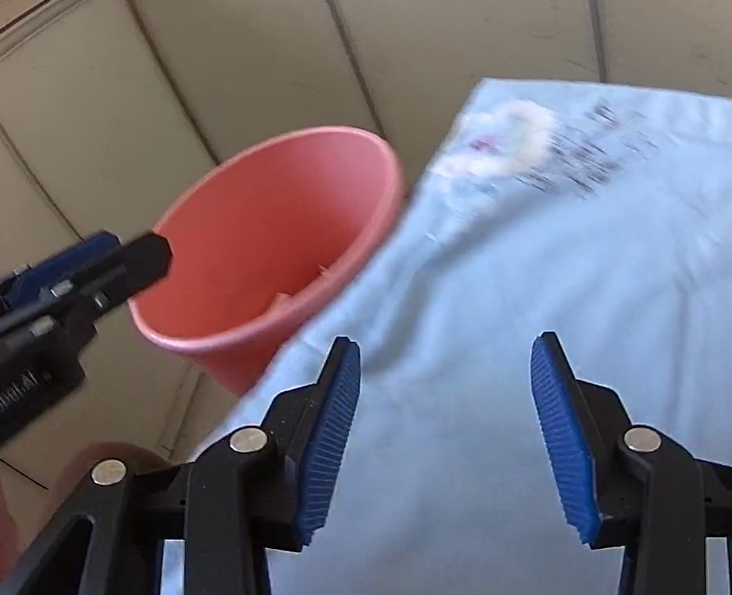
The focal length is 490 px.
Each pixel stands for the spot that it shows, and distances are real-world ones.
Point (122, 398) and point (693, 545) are 33.6 in apart.
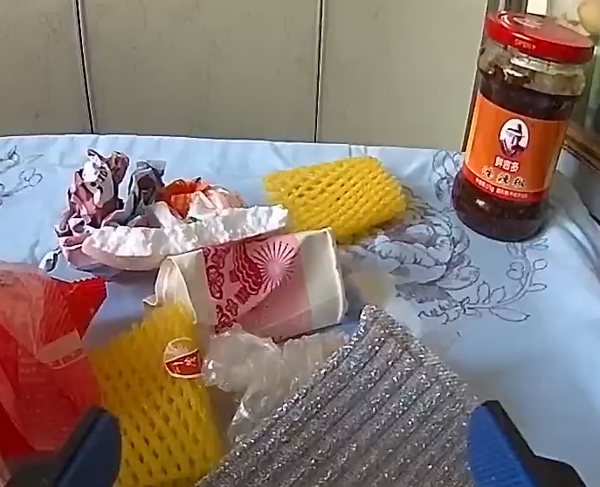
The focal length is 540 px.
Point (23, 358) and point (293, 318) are 4.9 in apart.
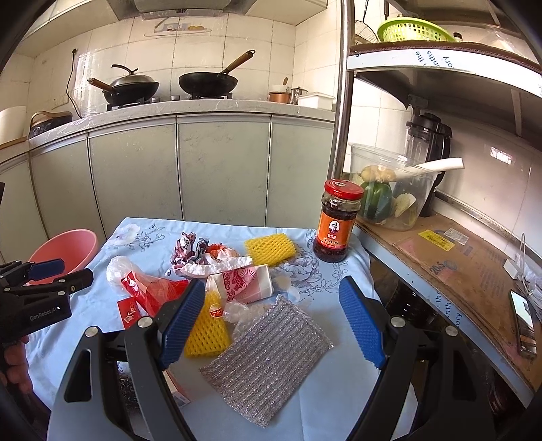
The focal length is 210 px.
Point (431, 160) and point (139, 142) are 38.6 in apart.
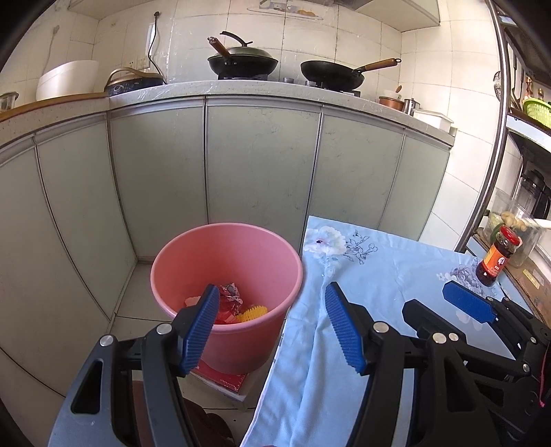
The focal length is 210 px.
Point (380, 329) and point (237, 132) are 28.0 in apart.
